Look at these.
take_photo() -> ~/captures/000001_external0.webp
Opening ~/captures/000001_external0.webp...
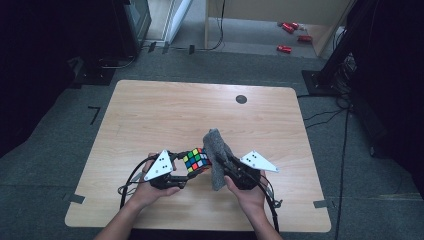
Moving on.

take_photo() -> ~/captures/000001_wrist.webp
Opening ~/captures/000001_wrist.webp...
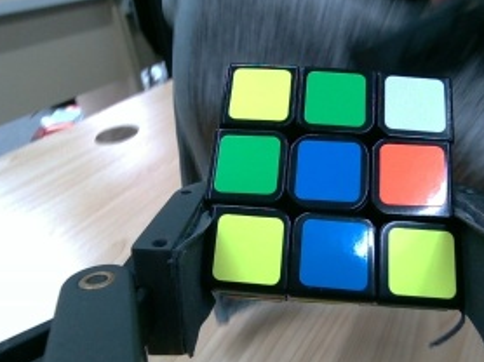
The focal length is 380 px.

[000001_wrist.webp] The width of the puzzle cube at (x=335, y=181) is 2 inches.
